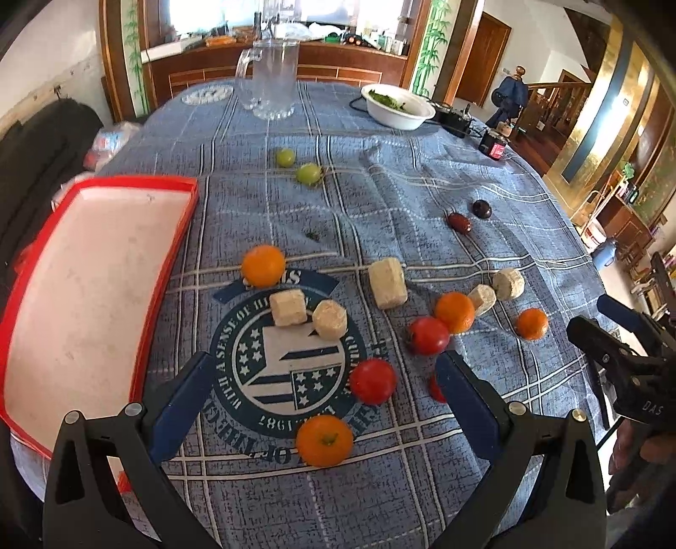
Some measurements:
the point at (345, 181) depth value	29.6 cm
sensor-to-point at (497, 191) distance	36.4 cm
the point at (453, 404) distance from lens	8.5 cm
